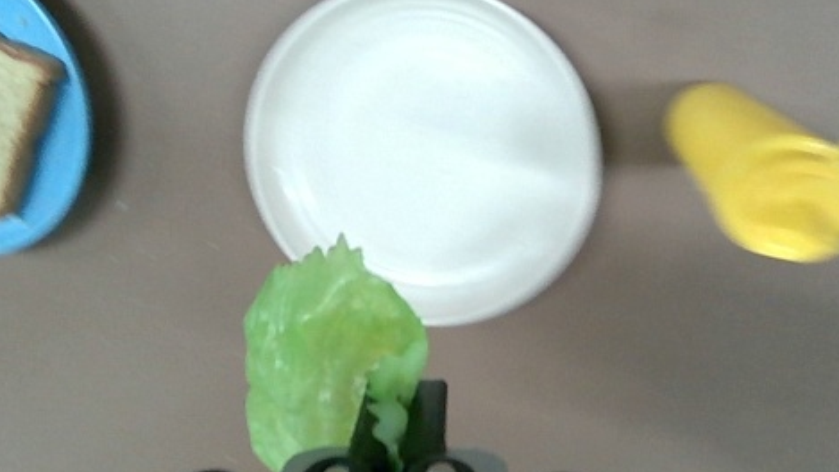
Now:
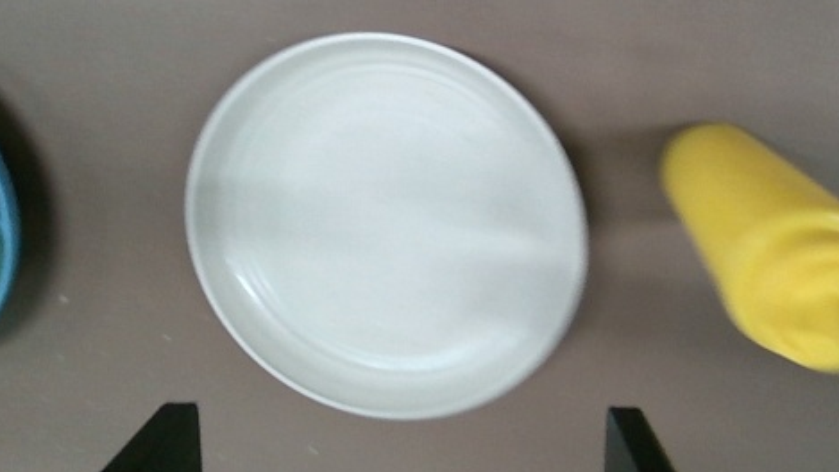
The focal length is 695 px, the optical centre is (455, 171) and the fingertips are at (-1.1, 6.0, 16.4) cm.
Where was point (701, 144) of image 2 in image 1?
[702, 94]
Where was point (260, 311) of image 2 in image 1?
[303, 225]
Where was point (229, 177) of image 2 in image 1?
[287, 102]
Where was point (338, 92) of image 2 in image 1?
[391, 32]
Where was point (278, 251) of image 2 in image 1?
[325, 170]
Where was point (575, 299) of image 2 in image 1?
[587, 222]
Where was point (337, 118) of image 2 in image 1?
[387, 56]
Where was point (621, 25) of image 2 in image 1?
out of view
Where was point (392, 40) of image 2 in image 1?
out of view
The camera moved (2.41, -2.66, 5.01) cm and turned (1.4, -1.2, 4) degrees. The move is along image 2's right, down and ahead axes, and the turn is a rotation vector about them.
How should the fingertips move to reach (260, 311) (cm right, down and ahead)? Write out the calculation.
In image 1: (303, 225)
Lens distortion: small
Corrected for the turn = (303, 225) rotated by (-1.4, 1.2, -4) degrees = (323, 252)
Disparity in x = 323 − 260 = 63 px
Pixels from centre = 323 − 455 = -132 px
Depth = (focal length × move right − pixels from centre × move ahead) ÷ disparity = (695 × 2.41 − (-132) × 5.01) ÷ 63 = (1674.95 − (-661.32)) ÷ 63 = 2336.27 ÷ 63 = 37.1 cm
Right of the camera = (x − centre x) × depth ÷ focal length = (260 − 455) × 37.1 ÷ 695 = -10.4 cm
Down from the camera = (y − centre y) × depth ÷ focal length = (311 − 171) × 37.1 ÷ 695 = 7.5 cm
From the fingertips = (right, down, depth) − fingertips = (-10.4, 7.5, 37.1) − (-1.1, 6.0, 16.4) = (-9.3, 1.5, 20.7) cm
Between the fingers? no
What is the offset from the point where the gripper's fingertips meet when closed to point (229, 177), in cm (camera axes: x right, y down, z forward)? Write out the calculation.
In image 1: (287, 102)
Lens distortion: small
Corrected for the turn = (287, 102) rotated by (-1.4, 1.2, -4) degrees = (299, 131)
Disparity in x = 299 − 229 = 70 px
Pixels from centre = 299 − 455 = -156 px
Depth = (focal length × move right − pixels from centre × move ahead) ÷ disparity = (695 × 2.41 − (-156) × 5.01) ÷ 70 = (1674.95 − (-781.56)) ÷ 70 = 2456.51 ÷ 70 = 35.1 cm
Right of the camera = (x − centre x) × depth ÷ focal length = (229 − 455) × 35.1 ÷ 695 = -11.4 cm
Down from the camera = (y − centre y) × depth ÷ focal length = (177 − 171) × 35.1 ÷ 695 = 0.3 cm
From the fingertips = (right, down, depth) − fingertips = (-11.4, 0.3, 35.1) − (-1.1, 6.0, 16.4) = (-10.3, -5.7, 18.7) cm
Between the fingers? no
